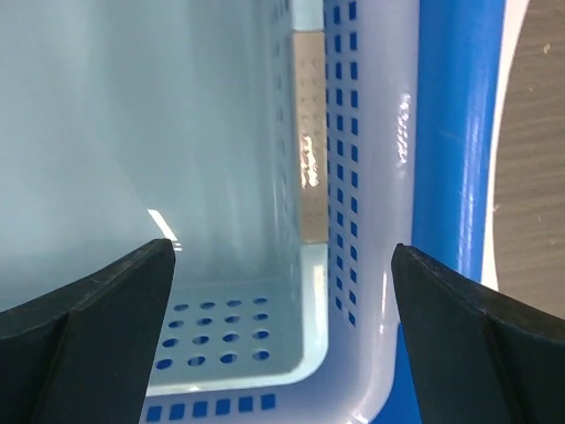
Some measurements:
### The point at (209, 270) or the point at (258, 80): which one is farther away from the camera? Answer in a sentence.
The farther one is the point at (209, 270).

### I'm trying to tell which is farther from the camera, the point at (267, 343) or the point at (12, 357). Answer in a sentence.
The point at (267, 343) is more distant.

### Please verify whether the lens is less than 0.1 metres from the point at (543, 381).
yes

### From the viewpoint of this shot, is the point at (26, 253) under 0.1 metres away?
no

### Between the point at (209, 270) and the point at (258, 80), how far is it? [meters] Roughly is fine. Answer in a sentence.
It's about 0.12 metres.

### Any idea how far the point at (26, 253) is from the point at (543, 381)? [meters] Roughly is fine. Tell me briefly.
Straight line: 0.29 metres.

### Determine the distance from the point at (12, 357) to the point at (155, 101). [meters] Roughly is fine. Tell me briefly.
Around 0.20 metres.

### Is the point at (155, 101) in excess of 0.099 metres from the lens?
yes

